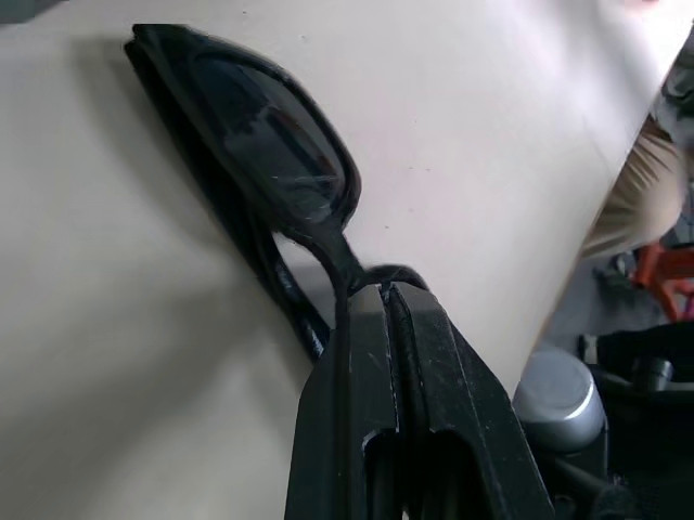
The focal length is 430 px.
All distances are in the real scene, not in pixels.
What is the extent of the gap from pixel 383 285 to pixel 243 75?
0.069 metres

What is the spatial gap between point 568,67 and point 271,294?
0.806ft

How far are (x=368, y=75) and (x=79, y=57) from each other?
3.83 inches

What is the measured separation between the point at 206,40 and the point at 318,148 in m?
0.041

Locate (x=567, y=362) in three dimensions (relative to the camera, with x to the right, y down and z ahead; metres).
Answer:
(0.206, 0.094, 0.397)

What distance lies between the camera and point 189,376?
0.106m

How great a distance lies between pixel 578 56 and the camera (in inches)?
10.63

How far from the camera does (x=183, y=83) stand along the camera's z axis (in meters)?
0.107

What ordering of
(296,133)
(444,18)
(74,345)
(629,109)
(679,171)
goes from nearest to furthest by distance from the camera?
1. (74,345)
2. (296,133)
3. (444,18)
4. (629,109)
5. (679,171)

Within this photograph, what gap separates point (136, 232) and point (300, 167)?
0.149 ft

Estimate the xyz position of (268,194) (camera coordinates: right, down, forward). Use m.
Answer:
(-0.020, -0.017, 0.108)

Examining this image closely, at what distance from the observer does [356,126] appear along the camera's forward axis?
0.155 metres

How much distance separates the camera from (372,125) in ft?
0.525

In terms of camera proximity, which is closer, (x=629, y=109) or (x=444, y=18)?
(x=444, y=18)

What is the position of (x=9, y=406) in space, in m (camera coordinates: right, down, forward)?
(-0.070, 0.030, 0.087)

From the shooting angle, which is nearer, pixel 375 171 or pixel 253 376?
pixel 253 376

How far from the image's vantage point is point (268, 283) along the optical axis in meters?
0.122

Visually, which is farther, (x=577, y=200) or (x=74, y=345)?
(x=577, y=200)

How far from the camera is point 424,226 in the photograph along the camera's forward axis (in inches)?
6.38

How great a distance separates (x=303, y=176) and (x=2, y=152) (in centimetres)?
7.0

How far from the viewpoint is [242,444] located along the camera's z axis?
0.358 ft

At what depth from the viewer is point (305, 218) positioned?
0.109 meters

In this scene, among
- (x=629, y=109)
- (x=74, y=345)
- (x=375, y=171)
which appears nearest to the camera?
(x=74, y=345)
